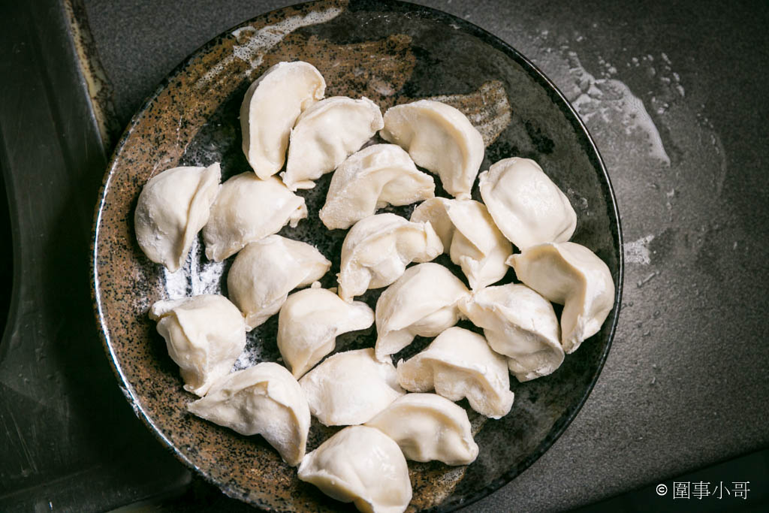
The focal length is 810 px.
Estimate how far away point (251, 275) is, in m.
0.42
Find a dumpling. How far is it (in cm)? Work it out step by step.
Position in the image: (260, 408)
Endpoints: (212, 387), (309, 427)
Span in pixels = √((309 - 212)² + (427 - 387)²) = 105 px
Physical span ≈ 5.3 cm
Depth = focal length × physical span / span in pixels = 810 × 5.3 / 105 = 40.9 cm
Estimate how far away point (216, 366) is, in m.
0.42
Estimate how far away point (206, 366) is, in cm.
41.3
